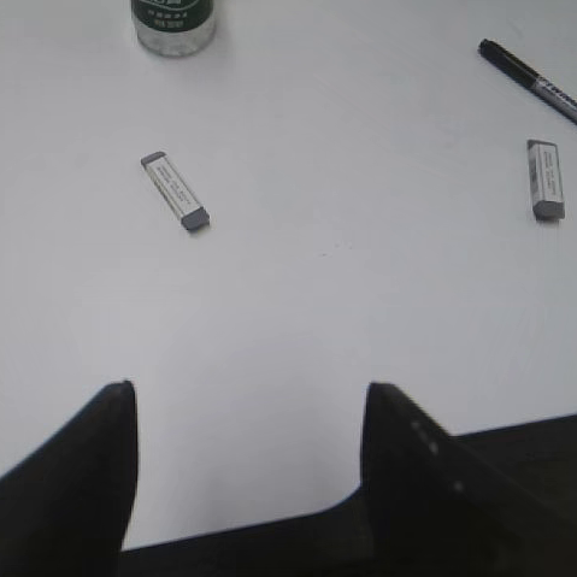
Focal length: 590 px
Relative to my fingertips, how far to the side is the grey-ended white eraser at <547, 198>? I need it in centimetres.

Right by 19.2 cm

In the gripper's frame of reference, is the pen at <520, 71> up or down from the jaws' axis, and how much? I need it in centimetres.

Up by 5.0 cm

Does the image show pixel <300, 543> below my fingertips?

Yes

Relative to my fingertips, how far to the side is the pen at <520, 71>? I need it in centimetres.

Right by 19.8 cm

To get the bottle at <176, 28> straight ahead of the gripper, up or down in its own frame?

Up

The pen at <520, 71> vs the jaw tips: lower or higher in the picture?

Higher

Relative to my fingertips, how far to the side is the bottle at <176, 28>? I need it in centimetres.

Left by 4.5 cm

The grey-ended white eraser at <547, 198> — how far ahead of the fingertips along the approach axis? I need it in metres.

0.267 m

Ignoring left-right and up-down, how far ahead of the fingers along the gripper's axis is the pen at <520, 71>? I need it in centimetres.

34.6 cm

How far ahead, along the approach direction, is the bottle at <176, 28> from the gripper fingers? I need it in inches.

13.1 in

